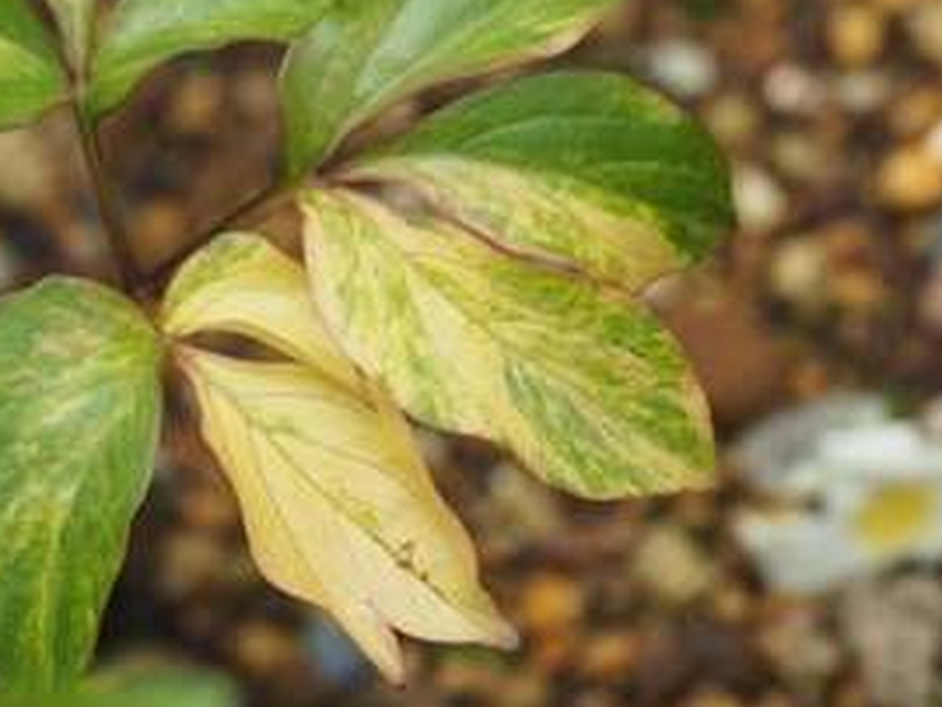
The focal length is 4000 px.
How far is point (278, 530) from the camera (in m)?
0.345
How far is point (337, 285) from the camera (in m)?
0.346
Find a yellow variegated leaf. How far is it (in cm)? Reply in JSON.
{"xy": [509, 351], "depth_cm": 34.6}
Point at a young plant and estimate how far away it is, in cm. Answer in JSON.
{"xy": [82, 365], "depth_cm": 34.2}
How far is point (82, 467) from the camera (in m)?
0.340
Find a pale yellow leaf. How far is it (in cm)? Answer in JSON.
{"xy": [341, 505], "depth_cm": 34.5}
